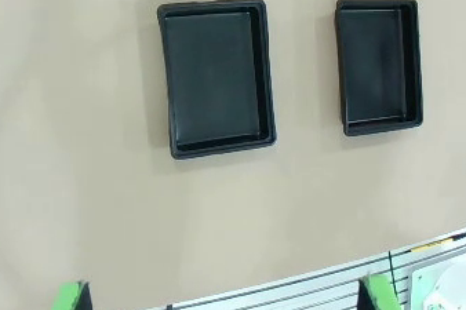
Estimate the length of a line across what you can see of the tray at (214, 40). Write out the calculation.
True size ≈ 18.9 cm
Opposite edges: (210, 2), (225, 152)
Size in the image = √((225 - 210)² + (152 - 2)²) = 151 px
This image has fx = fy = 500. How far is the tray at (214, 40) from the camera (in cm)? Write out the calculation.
Distance from the camera = focal length · true size / size in the image = 500 · 18.9 / 151 = 62.6 cm
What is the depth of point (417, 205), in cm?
76.5
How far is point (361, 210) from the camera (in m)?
0.734
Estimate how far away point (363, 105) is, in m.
0.708
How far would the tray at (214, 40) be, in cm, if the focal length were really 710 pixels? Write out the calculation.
Distance from the camera = focal length · true size / size in the image = 710 · 18.9 / 151 = 88.9 cm
